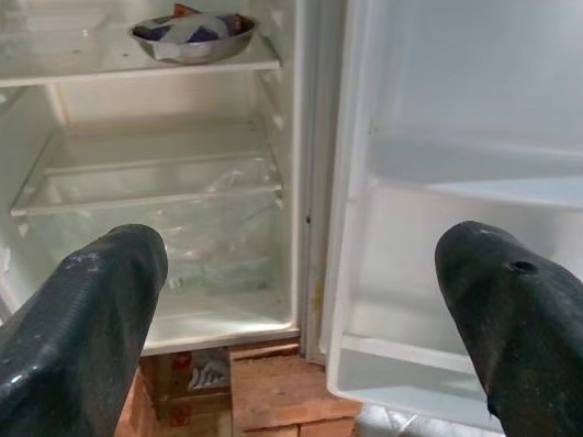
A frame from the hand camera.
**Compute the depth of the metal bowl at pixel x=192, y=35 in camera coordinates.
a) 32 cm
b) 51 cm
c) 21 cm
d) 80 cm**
b

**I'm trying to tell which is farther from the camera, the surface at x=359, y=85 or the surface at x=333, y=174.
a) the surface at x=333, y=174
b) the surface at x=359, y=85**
a

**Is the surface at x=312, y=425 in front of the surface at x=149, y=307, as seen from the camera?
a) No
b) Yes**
a

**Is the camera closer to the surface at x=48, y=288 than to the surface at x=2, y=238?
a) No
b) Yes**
b

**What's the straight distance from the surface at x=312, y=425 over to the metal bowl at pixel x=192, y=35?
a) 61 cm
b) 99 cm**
a

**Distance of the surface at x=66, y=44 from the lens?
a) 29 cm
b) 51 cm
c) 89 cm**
b

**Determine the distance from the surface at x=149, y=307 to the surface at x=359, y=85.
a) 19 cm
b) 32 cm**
b

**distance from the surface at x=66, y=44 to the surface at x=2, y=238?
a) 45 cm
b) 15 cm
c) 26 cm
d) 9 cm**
c

